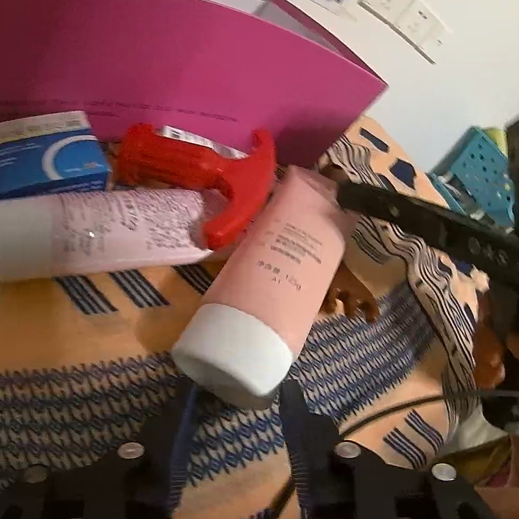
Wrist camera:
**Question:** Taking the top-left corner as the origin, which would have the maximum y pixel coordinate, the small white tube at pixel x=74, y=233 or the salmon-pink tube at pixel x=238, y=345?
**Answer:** the salmon-pink tube

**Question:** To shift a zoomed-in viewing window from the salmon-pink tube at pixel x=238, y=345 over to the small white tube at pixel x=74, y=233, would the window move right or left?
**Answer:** left

